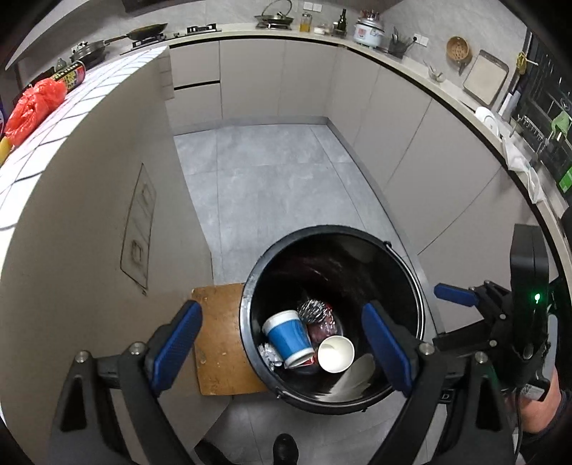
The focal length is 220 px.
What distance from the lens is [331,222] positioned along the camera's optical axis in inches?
45.53

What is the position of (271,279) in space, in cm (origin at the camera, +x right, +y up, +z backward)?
(-1.1, -5.2, -32.1)

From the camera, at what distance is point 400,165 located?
0.977 m

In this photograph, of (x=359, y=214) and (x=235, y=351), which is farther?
(x=359, y=214)

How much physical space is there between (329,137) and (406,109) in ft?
2.750

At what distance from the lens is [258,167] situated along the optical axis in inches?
51.92

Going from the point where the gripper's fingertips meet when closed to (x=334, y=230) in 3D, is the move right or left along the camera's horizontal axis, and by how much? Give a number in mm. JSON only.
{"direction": "right", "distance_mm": 77}

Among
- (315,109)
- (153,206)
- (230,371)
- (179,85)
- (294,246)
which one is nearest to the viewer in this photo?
(294,246)

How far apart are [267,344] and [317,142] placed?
1535 mm

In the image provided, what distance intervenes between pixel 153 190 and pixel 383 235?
1.145 meters

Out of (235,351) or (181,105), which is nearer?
(235,351)

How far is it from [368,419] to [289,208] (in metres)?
1.128

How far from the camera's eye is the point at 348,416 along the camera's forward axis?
2.213ft

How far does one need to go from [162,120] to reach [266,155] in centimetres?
108.9

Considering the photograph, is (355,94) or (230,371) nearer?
(230,371)

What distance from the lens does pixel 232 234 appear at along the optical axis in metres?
1.067

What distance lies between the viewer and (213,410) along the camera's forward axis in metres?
0.404

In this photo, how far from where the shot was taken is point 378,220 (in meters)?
1.193

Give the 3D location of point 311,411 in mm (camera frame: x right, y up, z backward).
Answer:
(35, -178, -182)

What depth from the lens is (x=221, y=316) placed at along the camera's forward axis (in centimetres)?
45.9

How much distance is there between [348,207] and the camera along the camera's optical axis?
122.1 cm

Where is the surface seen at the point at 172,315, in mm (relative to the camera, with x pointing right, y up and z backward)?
(-192, -128, -347)

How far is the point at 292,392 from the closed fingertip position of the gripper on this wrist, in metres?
0.134

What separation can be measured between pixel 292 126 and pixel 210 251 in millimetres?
1251

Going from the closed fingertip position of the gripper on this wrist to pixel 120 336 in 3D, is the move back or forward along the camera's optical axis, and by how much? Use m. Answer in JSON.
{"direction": "forward", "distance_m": 0.032}

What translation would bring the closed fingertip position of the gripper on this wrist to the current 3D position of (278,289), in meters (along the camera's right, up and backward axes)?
(-0.001, -0.045, -0.256)

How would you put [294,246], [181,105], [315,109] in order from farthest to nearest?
[315,109]
[181,105]
[294,246]
